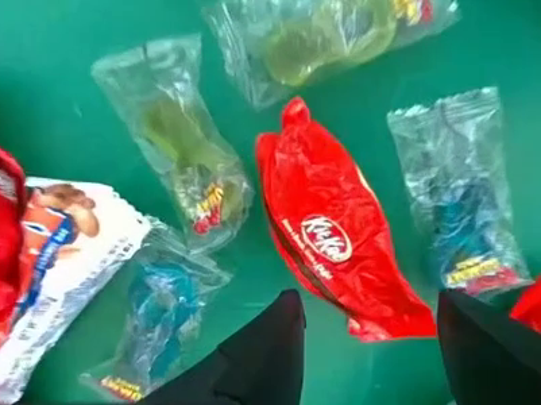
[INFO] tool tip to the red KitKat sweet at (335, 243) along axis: 38mm
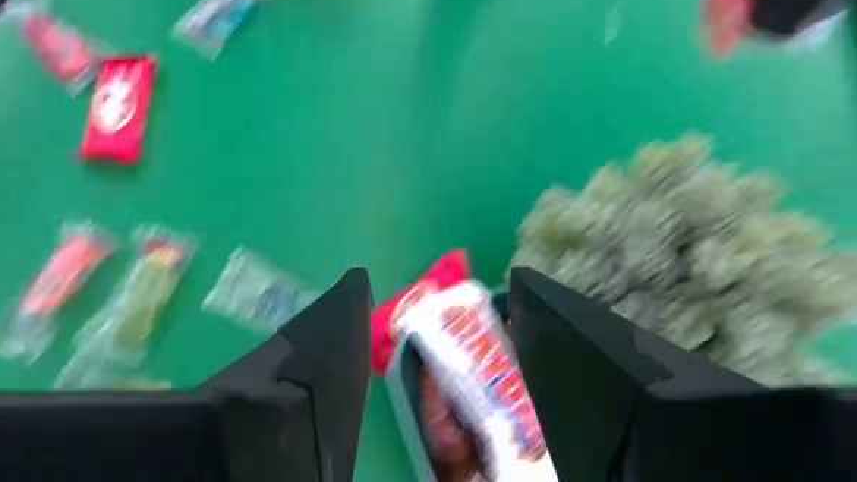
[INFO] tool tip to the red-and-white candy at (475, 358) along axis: 90mm
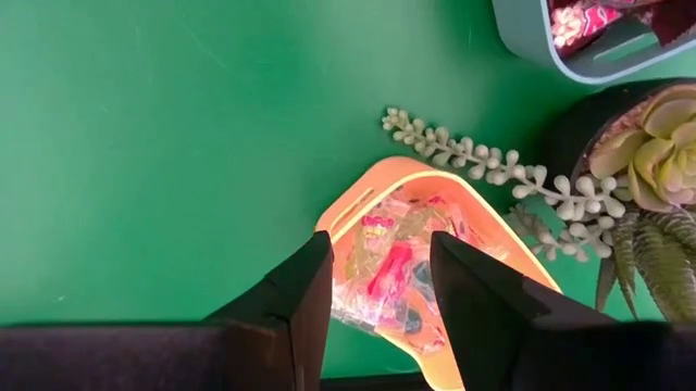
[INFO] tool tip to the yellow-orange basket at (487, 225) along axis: 77mm
